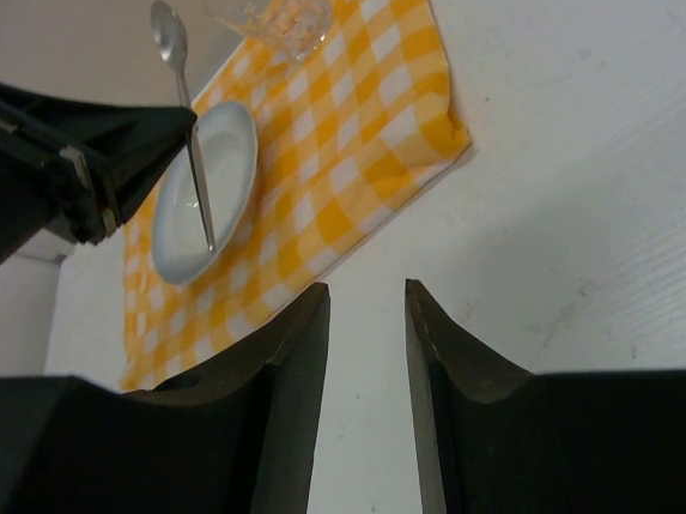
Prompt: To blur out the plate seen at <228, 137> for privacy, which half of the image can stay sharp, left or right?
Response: right

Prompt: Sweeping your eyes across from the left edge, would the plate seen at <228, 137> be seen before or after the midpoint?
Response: before

